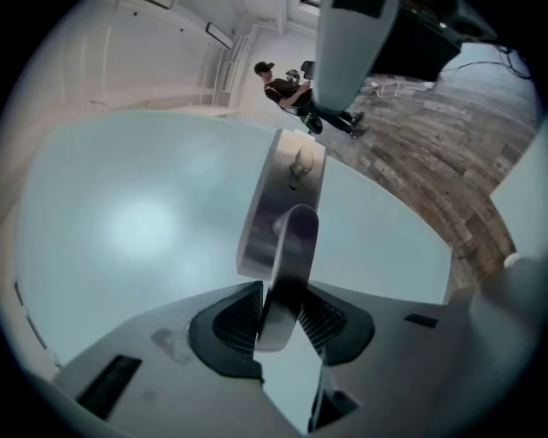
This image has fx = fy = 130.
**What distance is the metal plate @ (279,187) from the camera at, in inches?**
4.7 in

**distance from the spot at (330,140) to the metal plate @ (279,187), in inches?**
114.2 in

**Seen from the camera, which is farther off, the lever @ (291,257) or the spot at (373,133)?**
The spot at (373,133)

